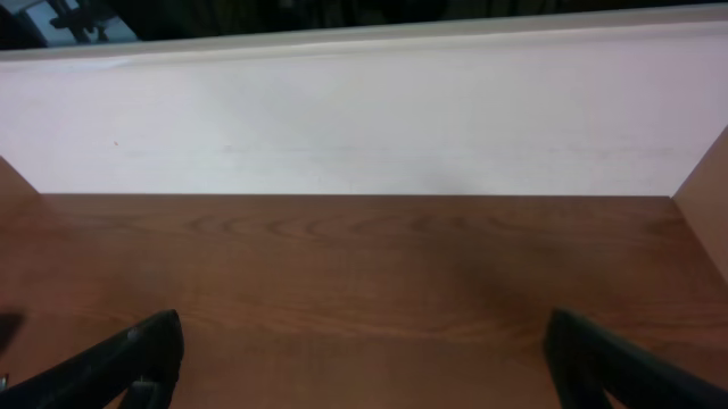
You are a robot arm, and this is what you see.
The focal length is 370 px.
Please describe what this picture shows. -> The picture shows a brown wood-grained surface with an upright white panel behind it, a dark background beyond the panel, and two black gripper fingers at the lower left and right.
Compute the depth of point 581,233 in camera coordinates. Report lengths in millimeters. Digits only. -> 754
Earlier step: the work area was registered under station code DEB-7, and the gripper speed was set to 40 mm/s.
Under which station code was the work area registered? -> The work area was registered under station code DEB-7.
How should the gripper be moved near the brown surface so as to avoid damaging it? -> The gripper should be lowered slowly and should not be dragged across the surface, as this could scratch it.
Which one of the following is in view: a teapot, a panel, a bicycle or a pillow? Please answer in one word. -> Panel
Please determine how far apart the white wall panel at 364,125 and point 435,286 are. Report lengths in millimeters. Digits only. -> 349
Compared with point 308,214, is point 594,108 farther from the camera? Return a boolean. -> false
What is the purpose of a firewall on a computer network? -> A firewall monitors network traffic and blocks connections that its security rules do not permit.
